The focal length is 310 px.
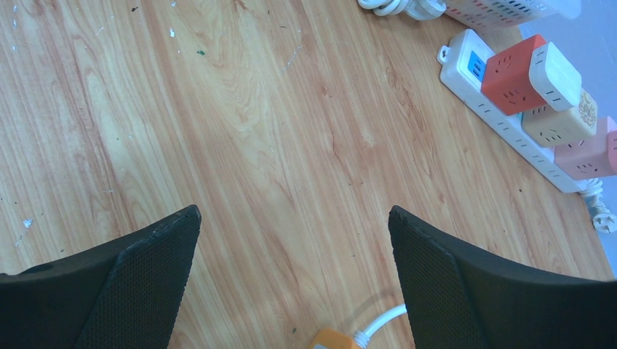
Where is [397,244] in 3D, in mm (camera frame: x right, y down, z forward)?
(40, 31, 135)

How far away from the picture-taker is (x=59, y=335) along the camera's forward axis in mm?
67

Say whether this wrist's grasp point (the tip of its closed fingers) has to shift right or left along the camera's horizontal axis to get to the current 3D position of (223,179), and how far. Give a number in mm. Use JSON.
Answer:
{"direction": "left", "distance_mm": 57}

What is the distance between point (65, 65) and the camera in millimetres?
206

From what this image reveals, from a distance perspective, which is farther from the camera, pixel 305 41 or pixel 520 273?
pixel 305 41

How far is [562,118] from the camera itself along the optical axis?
369mm

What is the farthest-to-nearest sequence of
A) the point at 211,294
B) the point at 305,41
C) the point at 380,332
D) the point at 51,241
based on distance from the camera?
the point at 305,41 > the point at 380,332 > the point at 211,294 > the point at 51,241

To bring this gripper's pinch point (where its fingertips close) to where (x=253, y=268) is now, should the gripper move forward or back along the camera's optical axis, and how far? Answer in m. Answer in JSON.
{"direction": "forward", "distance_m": 0.091}

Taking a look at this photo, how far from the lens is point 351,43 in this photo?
0.335 metres

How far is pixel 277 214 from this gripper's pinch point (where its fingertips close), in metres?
0.111

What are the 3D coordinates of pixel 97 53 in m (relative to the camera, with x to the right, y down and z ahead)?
(-0.146, -0.084, 0.217)

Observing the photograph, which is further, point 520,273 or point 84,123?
point 84,123

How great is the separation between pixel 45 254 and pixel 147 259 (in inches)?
5.17

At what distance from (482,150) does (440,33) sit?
0.166 metres

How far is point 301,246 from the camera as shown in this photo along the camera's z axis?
0.861ft

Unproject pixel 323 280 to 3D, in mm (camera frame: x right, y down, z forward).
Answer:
(15, 92, 266)

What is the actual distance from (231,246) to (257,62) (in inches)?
6.24

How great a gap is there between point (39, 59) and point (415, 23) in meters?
0.387

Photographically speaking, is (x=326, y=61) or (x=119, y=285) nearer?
(x=119, y=285)

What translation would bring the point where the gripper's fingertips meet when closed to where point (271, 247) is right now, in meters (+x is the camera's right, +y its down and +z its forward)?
(-0.022, 0.040, 0.101)

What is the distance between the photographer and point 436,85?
39.2 centimetres

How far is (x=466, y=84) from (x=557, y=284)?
1.254 feet

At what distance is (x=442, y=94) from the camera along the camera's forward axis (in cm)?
39.3

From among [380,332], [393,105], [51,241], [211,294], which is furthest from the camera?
[393,105]

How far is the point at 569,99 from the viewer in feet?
1.057

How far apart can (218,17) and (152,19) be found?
2.11 inches

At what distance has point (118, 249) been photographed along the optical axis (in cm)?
9.3
